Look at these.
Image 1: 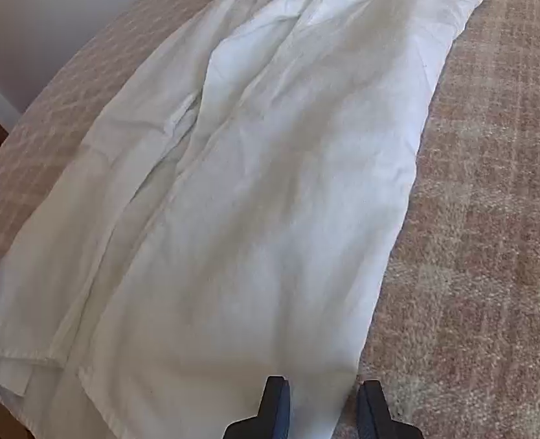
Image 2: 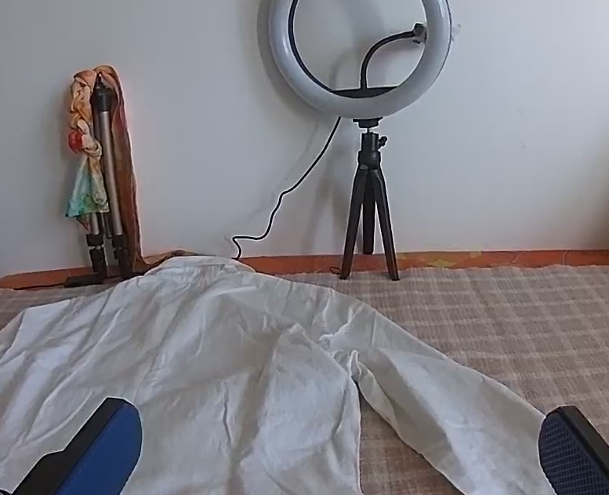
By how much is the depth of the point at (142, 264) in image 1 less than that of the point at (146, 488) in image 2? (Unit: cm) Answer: 17 cm
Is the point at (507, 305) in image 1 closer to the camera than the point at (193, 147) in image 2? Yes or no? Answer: yes
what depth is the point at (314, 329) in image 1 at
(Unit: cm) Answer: roughly 11 cm
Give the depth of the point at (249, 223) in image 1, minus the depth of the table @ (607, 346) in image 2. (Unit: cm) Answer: -32 cm
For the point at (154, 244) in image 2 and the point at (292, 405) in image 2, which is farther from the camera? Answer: the point at (154, 244) in image 2
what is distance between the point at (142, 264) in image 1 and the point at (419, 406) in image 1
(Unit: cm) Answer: roughly 11 cm
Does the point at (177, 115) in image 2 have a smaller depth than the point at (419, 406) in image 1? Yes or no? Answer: no
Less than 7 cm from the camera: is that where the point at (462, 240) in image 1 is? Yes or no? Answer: no
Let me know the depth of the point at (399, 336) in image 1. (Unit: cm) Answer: roughly 12 cm
